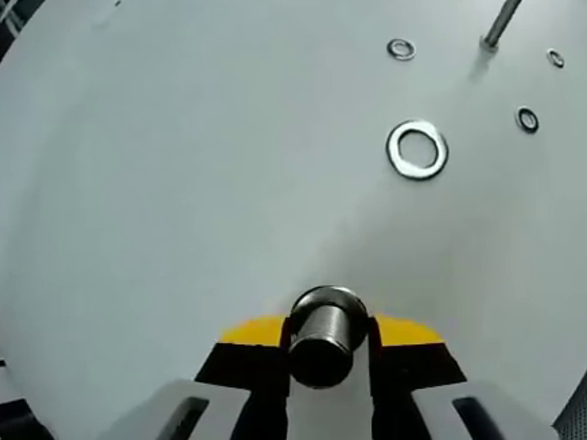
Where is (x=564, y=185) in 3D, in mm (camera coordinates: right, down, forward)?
(179, -18, 124)

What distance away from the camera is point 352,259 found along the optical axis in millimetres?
144

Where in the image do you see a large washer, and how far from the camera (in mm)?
(416, 150), 146 mm

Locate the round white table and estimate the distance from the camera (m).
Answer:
[173, 136], 0.175 m

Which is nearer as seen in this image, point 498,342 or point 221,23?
point 498,342

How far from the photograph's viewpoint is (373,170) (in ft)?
0.488

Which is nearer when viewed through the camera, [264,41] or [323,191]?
[323,191]

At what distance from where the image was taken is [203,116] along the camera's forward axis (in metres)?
0.173

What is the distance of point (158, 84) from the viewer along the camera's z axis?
0.611 feet

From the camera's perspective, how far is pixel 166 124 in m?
0.178

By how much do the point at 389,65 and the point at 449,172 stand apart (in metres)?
0.080

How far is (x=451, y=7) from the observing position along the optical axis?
0.155 metres

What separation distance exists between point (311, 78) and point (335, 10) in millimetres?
71

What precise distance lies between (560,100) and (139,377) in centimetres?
37.1

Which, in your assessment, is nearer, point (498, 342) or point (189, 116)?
point (498, 342)

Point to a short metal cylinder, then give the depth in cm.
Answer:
(326, 334), 8.7 cm

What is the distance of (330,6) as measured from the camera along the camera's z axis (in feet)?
0.563

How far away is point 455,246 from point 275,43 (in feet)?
0.580

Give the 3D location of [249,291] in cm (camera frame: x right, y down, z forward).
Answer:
(-2.4, 3.9, 15.1)

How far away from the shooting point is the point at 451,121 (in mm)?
144

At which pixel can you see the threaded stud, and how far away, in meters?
[501, 15], 0.112 meters
